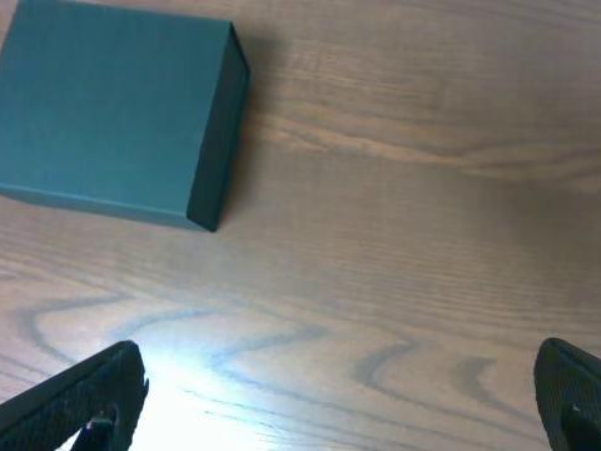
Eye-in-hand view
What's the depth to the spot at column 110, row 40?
37 cm from the camera.
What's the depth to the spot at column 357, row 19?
45 cm from the camera.
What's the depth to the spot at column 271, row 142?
43 cm from the camera.
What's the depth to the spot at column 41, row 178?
35 cm from the camera.
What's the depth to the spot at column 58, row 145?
36 cm from the camera.
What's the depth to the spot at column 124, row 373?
9 cm from the camera.
